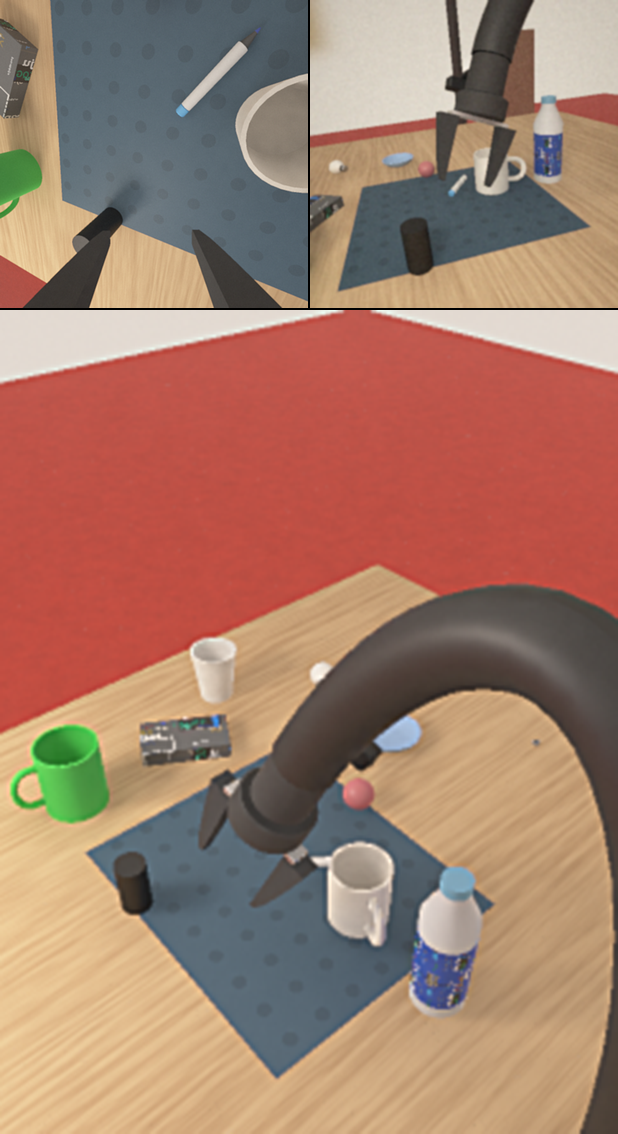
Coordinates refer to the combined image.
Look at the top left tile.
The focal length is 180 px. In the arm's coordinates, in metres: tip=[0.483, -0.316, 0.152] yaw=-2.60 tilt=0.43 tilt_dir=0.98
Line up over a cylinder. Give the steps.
Cylinder: pixel (97, 225)
Where the gripper would land: (173, 196)
Error right in the picture: about -0.092 m
Error up in the picture: about -0.041 m
Picture right, in the arm's axes = (cos(yaw), sin(yaw)) = (cos(-2.60), sin(-2.60)) = (-0.857, -0.516)
Picture up, in the arm's axes = (-sin(yaw), cos(yaw)) = (0.516, -0.857)
Move = error right * picture right + error up * picture up = -0.092 * (-0.857, -0.516) + (-0.041) * (0.516, -0.857) = (0.058, 0.083) m
Target = tip + move = (0.483, -0.316) + (0.058, 0.083) = (0.541, -0.233) m
Length of the move = sqrt(0.058^2 + 0.083^2) = 0.101 m
Already lined up (within 0.02 m)? 0.101 >= 0.02, so no
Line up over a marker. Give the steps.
Marker: pixel (216, 74)
Where the gripper would land: (173, 196)
Error right in the picture: about 0.040 m
Error up in the picture: about 0.145 m
Picture right, in the arm's axes = (cos(yaw), sin(yaw)) = (cos(-2.60), sin(-2.60)) = (-0.857, -0.516)
Picture up, in the arm's axes = (-sin(yaw), cos(yaw)) = (0.516, -0.857)
Move = error right * picture right + error up * picture up = 0.040 * (-0.857, -0.516) + 0.145 * (0.516, -0.857) = (0.041, -0.145) m
Target = tip + move = (0.483, -0.316) + (0.041, -0.145) = (0.524, -0.461) m
Length of the move = sqrt(0.041^2 + (-0.145)^2) = 0.151 m
Already lined up (within 0.02 m)? 0.151 >= 0.02, so no
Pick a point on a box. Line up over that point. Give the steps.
Box: pixel (14, 69)
Where the gripper would land: (173, 196)
Error right in the picture: about -0.224 m
Error up in the picture: about 0.161 m
Picture right, in the arm's axes = (cos(yaw), sin(yaw)) = (cos(-2.60), sin(-2.60)) = (-0.857, -0.516)
Picture up, in the arm's axes = (-sin(yaw), cos(yaw)) = (0.516, -0.857)
Move = error right * picture right + error up * picture up = -0.224 * (-0.857, -0.516) + 0.161 * (0.516, -0.857) = (0.275, -0.022) m
Target = tip + move = (0.483, -0.316) + (0.275, -0.022) = (0.758, -0.338) m
Length of the move = sqrt(0.275^2 + (-0.022)^2) = 0.276 m
Already lined up (within 0.02 m)? 0.276 >= 0.02, so no
